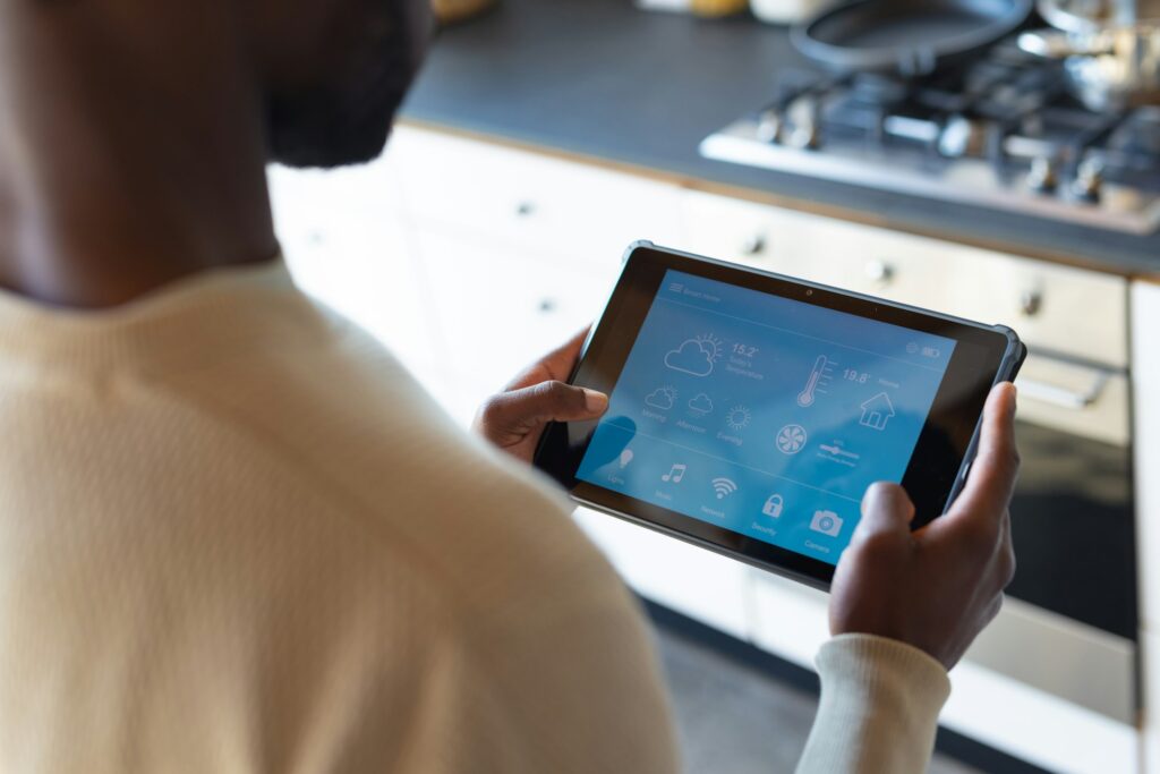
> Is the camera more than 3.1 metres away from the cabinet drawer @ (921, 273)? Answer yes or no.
no
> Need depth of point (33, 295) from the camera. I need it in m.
Close to 1.06 metres.
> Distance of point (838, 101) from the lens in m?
Somewhere near 2.27 metres.
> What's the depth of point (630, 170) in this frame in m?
It's roughly 2.25 metres from the lens.
